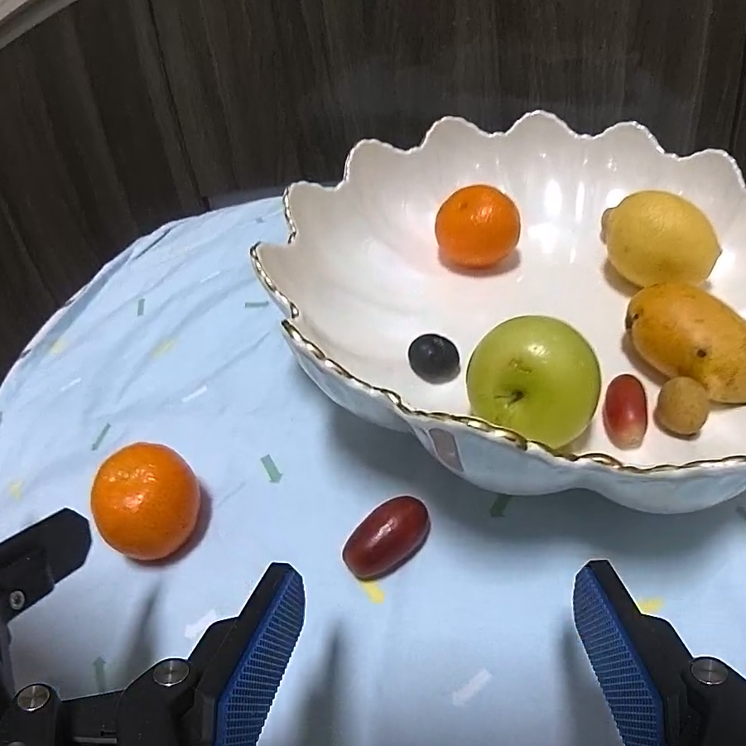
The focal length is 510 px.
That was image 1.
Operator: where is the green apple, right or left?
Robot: Right.
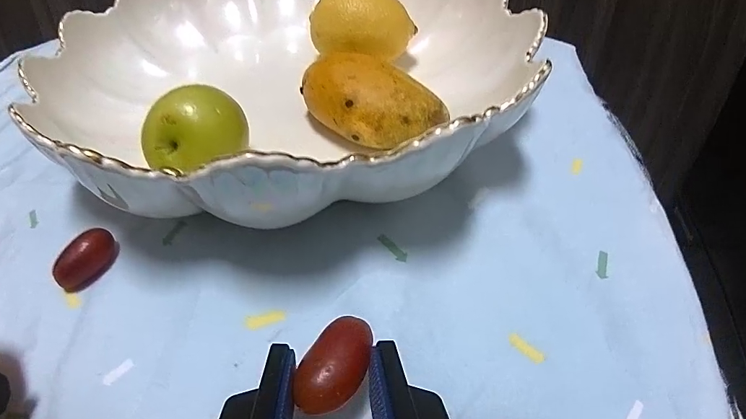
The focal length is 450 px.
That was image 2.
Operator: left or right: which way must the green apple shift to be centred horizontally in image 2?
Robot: Right.
